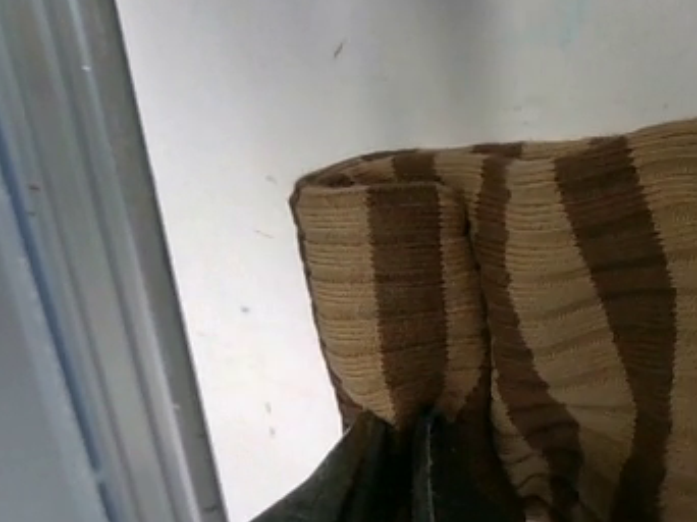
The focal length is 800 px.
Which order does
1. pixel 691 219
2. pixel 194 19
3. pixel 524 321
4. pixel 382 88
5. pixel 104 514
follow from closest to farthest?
1. pixel 691 219
2. pixel 524 321
3. pixel 382 88
4. pixel 194 19
5. pixel 104 514

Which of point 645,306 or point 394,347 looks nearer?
point 645,306

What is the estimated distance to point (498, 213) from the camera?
123 mm

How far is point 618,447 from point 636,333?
0.020 m

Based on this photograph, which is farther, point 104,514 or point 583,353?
point 104,514

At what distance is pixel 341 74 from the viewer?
161 millimetres

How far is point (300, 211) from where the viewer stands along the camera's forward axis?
0.139m

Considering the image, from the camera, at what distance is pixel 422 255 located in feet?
0.435

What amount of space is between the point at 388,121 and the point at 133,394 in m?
0.161

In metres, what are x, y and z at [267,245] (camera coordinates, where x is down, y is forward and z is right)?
(-0.003, 0.198, -0.019)

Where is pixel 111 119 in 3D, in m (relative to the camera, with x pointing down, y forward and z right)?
(-0.038, 0.229, -0.064)

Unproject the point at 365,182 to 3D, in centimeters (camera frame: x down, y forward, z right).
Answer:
(-1.3, 13.8, 0.3)

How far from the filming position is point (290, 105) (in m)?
0.175

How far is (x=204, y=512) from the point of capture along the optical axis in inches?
10.80

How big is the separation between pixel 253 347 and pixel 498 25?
0.380ft

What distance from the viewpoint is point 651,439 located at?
11.5 centimetres

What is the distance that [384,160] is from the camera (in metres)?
0.138

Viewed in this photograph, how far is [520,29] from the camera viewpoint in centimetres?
12.9

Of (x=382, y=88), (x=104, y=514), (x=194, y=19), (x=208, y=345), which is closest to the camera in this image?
(x=382, y=88)

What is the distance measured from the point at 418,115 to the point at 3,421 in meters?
0.307

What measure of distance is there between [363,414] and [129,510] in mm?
209

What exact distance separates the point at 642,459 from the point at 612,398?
0.035 ft

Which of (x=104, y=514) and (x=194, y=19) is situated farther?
(x=104, y=514)
